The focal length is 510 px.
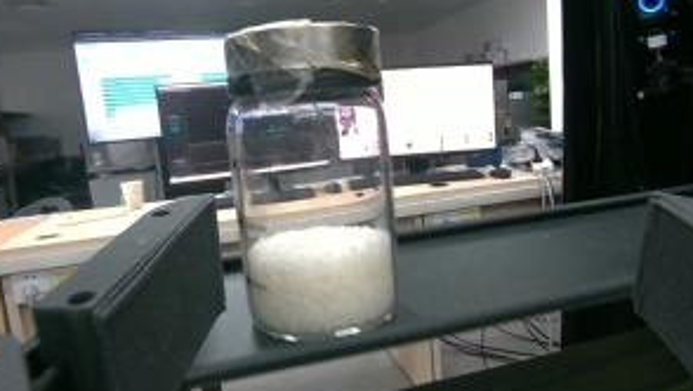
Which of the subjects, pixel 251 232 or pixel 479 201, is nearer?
pixel 251 232

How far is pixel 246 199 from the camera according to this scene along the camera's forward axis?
17.0cm

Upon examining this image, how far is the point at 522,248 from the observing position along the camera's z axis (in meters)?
0.23

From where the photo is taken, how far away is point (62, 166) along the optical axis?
5662 mm

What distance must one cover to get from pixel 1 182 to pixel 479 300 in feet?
19.12

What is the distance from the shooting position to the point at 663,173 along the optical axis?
1146 mm

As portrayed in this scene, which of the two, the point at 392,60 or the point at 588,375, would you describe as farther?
the point at 392,60

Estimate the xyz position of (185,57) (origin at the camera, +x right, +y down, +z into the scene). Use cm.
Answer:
(-132.9, -114.5, 433.1)

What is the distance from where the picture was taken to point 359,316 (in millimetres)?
167

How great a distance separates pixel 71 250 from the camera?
132.9cm

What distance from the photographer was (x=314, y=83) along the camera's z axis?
0.516 ft

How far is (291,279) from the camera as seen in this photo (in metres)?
0.17

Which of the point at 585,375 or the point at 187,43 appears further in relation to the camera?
the point at 187,43

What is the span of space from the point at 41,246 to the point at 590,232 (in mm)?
1399

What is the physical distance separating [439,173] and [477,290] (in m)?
1.74

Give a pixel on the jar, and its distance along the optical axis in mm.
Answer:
(314, 187), 159 mm

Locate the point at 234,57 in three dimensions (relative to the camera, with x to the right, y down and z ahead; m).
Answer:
(-0.035, -0.044, 0.164)

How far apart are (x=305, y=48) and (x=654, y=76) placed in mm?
1187
